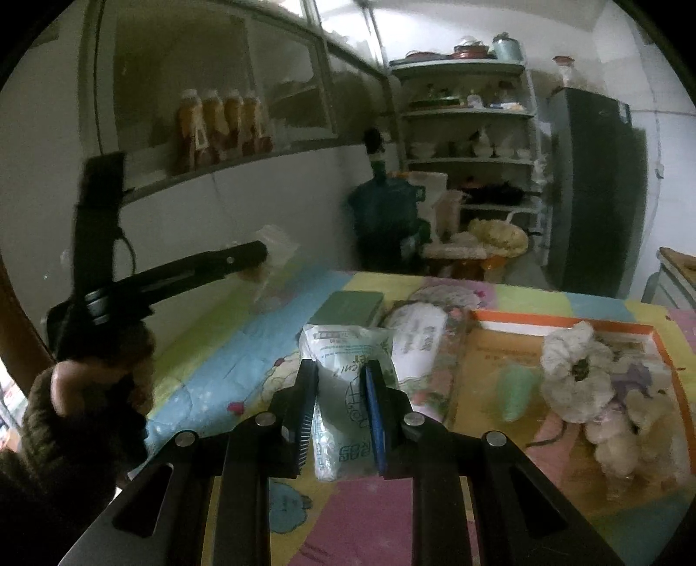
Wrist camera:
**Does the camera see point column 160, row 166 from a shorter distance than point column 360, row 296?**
No

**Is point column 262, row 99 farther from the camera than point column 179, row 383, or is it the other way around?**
Point column 262, row 99 sits farther back.

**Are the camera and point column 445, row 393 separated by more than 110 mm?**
Yes

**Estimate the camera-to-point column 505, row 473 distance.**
Somewhere near 51 mm.

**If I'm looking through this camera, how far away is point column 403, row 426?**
75 mm.

